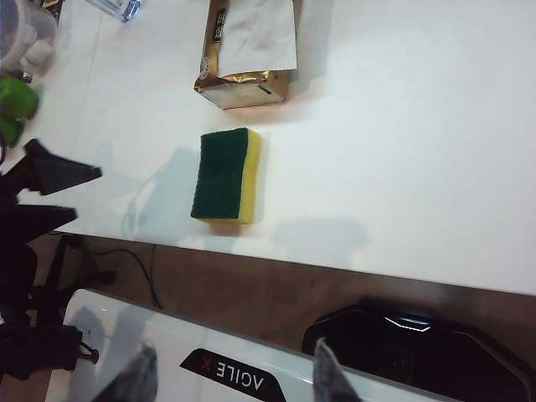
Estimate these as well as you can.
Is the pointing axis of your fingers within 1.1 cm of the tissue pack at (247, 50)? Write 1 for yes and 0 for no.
0
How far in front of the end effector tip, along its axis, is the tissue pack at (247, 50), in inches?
14.2 in
